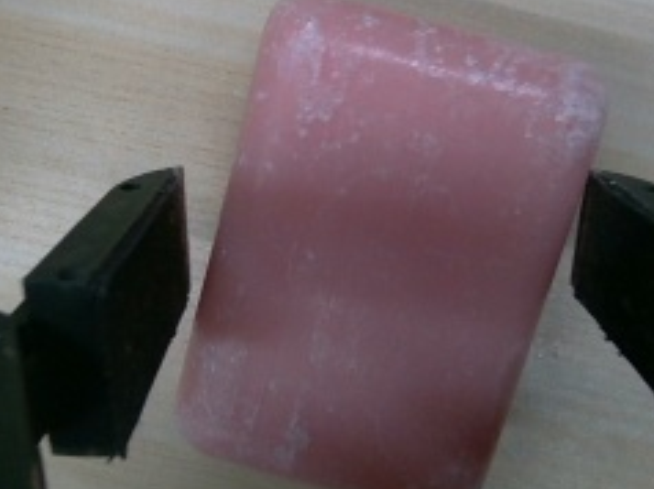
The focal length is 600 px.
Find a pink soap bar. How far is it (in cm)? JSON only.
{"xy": [421, 135], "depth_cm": 8.6}
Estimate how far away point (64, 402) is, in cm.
6.6
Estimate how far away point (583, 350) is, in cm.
11.9
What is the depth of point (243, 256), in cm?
9.1
